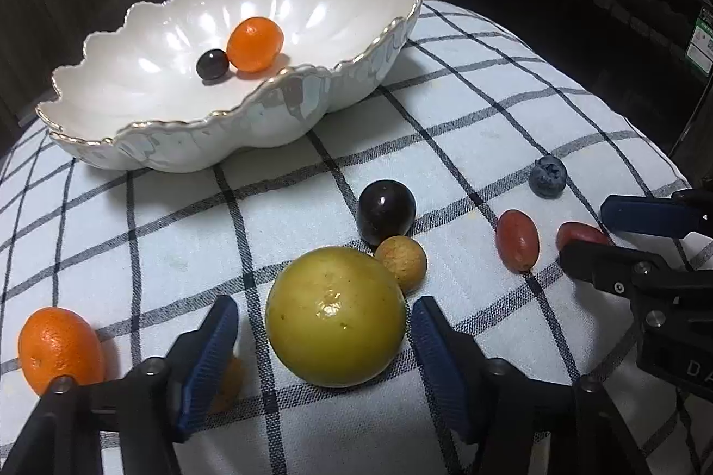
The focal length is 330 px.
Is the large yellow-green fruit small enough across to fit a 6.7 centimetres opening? yes
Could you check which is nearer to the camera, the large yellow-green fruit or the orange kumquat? the large yellow-green fruit
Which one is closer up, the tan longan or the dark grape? the tan longan
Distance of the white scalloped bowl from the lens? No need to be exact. ~12 centimetres
